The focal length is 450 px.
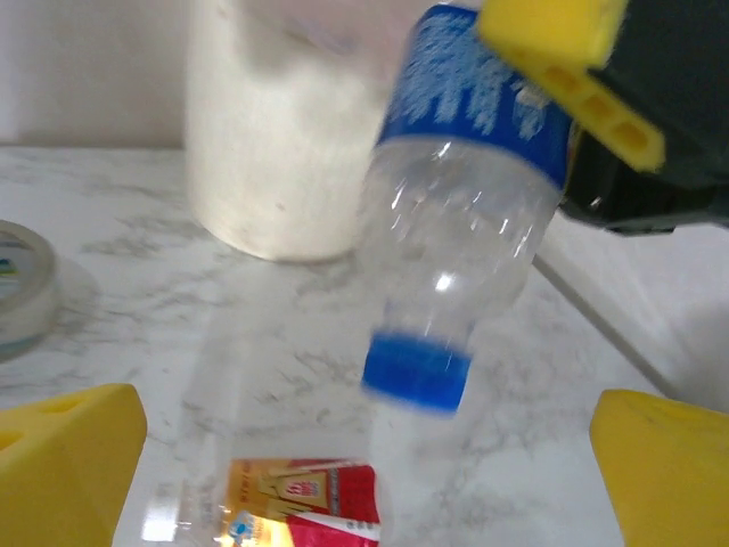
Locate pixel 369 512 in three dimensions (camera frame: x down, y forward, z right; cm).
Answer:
(14.1, 26.0, 0.4)

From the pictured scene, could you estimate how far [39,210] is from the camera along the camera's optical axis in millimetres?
413

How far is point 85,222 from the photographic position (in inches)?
16.62

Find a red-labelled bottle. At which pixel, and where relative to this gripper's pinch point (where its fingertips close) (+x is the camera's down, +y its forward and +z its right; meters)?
(296, 496), offset (0.098, 0.157, -0.039)

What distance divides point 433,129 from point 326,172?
28.6 cm

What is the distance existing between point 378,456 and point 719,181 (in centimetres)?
30.2

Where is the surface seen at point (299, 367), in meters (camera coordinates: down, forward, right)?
(0.083, 0.387, -0.056)

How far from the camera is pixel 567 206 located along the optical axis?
0.18 metres

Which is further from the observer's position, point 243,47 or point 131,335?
point 131,335

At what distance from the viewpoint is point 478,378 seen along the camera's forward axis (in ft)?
1.48

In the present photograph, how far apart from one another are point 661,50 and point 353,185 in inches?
12.94

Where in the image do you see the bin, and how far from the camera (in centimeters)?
(273,137), 37.1 centimeters

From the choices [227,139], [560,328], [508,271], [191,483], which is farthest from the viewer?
[560,328]

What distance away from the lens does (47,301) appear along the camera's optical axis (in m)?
0.31

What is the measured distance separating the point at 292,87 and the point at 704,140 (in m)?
0.29

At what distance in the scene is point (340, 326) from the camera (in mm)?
438

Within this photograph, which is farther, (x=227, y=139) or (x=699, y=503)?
(x=227, y=139)

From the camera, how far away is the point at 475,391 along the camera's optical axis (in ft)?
1.44

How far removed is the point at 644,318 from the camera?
59.1 cm
